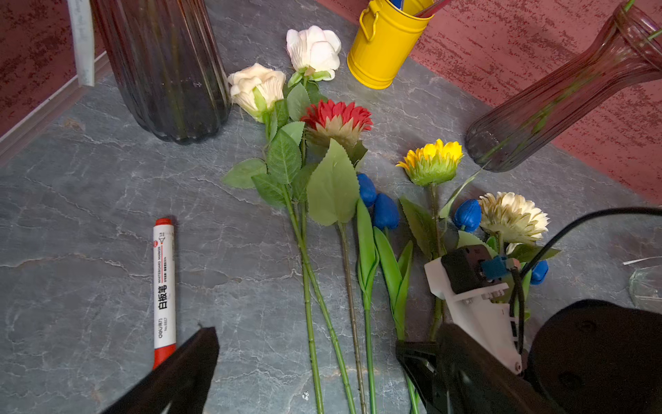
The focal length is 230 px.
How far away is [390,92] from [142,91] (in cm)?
36.0

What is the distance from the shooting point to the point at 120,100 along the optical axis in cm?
26.5

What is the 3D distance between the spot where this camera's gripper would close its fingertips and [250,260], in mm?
176

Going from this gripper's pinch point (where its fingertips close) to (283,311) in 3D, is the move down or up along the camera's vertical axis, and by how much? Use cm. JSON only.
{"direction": "down", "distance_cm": 5.3}

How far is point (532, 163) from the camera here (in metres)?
0.480

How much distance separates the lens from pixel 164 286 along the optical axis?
0.205 m

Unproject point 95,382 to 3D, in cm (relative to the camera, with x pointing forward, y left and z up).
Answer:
(18.2, 18.3, -13.0)

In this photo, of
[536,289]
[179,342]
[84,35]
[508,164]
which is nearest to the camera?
[84,35]

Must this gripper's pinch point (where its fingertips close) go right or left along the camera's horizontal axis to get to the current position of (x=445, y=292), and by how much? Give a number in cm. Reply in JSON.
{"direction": "right", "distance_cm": 9.7}

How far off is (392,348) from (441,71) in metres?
0.518

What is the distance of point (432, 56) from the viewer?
48.6cm

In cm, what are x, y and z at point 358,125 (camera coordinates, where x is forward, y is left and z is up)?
(28.8, -3.7, 9.2)

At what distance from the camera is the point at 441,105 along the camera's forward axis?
1.479 ft

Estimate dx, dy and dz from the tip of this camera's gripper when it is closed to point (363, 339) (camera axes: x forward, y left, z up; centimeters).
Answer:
(16.2, -3.9, -8.8)

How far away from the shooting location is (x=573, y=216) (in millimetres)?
460

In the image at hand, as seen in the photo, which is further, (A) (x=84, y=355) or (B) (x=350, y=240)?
(B) (x=350, y=240)

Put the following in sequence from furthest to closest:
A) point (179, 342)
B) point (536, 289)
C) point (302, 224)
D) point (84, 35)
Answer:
1. point (536, 289)
2. point (302, 224)
3. point (179, 342)
4. point (84, 35)

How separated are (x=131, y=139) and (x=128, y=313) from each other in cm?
16.9

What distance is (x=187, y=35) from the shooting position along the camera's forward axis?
0.623 feet

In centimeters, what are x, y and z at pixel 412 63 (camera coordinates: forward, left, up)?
(46.9, -17.0, 26.7)

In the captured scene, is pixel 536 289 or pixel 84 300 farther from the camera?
pixel 536 289

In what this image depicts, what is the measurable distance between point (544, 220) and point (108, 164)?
52.7cm

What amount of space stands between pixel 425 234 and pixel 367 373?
0.173 metres

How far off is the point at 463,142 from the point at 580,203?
0.980 feet

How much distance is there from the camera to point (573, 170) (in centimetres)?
52.1

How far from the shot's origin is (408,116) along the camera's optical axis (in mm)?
411

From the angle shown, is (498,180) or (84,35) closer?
(84,35)
